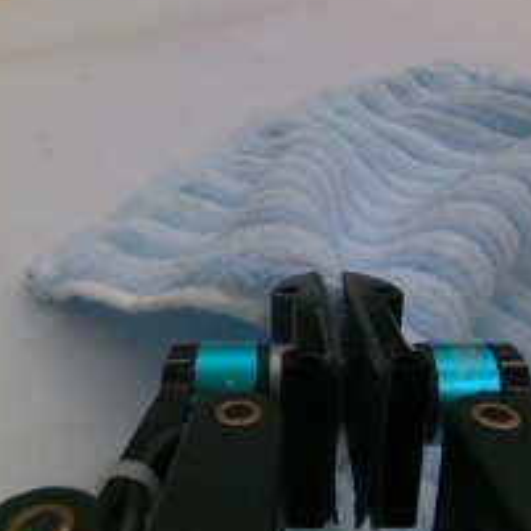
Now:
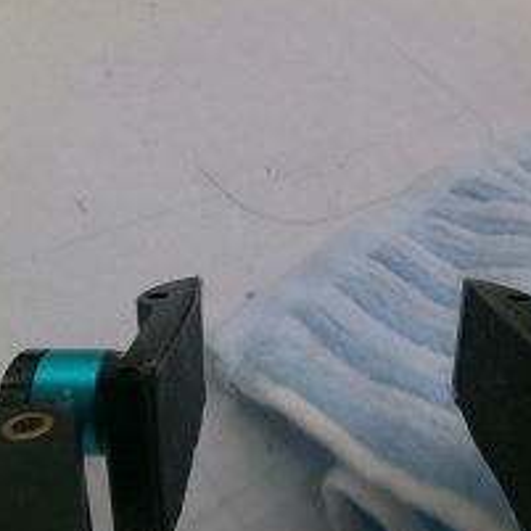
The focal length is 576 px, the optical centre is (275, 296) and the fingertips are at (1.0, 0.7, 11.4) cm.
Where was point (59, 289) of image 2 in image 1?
[12, 378]
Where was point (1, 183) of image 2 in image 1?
out of view
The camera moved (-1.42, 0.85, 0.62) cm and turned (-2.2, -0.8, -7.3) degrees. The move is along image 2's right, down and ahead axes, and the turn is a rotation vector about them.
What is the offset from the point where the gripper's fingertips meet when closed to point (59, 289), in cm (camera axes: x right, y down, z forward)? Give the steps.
Same point in image 1: (12, 378)
Lens distortion: small
Corrected for the turn = (12, 378) rotated by (2.2, 0.8, 7.3) degrees = (16, 322)
Disparity in x = 16 - 59 = -43 px
Pixels from centre = 16 - 275 = -259 px
Depth = (focal length * move right - pixels from centre * move ahead) / disparity = (576 * (-1.42) - (-259) * 0.62) / (-43) = (-817.92 - (-160.58)) / (-43) = -657.34 / (-43) = 15.3 cm
Right of the camera = (x - centre x) * depth / focal length = (59 - 275) * 15.3 / 576 = -5.7 cm
Down from the camera = (y - centre y) * depth / focal length = (289 - 296) * 15.3 / 576 = -0.2 cm
From the fingertips = (right, down, depth) - fingertips = (-5.7, -0.2, 15.3) - (1.0, 0.7, 11.4) = (-6.7, -0.9, 3.9) cm
Between the fingers? no
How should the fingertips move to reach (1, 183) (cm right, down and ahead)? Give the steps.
Same point in image 1: out of view, so can't triangulate
Depth by eye ~ 16.5 cm
Right of the camera = (x - centre x) * depth / focal length = (1 - 275) * 16.5 / 576 = -7.8 cm
Down from the camera = (y - centre y) * depth / focal length = (183 - 296) * 16.5 / 576 = -3.2 cm
From the fingertips = (right, down, depth) - fingertips = (-7.8, -3.2, 16.5) - (1.0, 0.7, 11.4) = (-8.8, -3.9, 5.1) cm
Between the fingers? no
